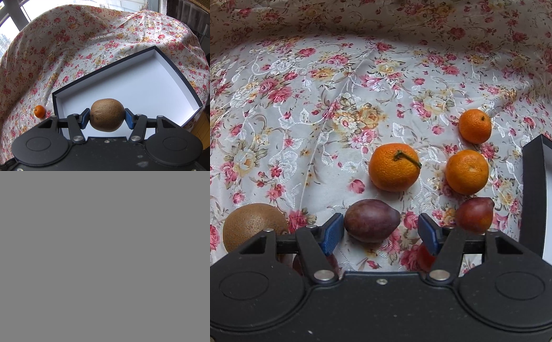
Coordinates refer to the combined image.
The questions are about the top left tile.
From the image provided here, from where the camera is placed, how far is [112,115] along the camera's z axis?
107mm

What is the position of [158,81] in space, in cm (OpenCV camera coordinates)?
(13.4, -1.4, 23.7)

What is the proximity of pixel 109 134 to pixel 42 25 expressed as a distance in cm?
41.9

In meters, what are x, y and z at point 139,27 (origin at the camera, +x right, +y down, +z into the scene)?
(0.132, -0.243, 0.342)

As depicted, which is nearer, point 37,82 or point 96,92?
point 96,92

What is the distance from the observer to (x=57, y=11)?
25.7cm

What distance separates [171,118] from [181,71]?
15.6 cm

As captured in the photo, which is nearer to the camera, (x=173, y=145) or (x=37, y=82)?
(x=173, y=145)

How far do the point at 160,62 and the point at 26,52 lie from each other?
469 mm

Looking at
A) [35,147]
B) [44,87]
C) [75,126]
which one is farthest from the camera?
[44,87]

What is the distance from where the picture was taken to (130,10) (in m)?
2.257

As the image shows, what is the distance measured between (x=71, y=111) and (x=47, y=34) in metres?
0.290

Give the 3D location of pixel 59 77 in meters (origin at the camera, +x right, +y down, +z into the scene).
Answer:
(-0.172, -0.031, 0.320)

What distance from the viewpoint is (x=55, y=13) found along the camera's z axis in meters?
0.258

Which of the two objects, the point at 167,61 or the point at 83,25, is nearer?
the point at 167,61

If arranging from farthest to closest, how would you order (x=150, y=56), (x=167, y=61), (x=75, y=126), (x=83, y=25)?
(x=83, y=25) → (x=150, y=56) → (x=167, y=61) → (x=75, y=126)

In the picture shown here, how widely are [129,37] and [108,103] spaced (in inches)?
12.25

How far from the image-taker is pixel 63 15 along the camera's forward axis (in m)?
0.276

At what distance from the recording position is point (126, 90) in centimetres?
24.3

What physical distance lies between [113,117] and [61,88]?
0.606ft

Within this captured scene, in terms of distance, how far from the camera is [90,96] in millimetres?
254

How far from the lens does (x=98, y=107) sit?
0.112 meters

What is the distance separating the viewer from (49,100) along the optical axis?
27.9 centimetres
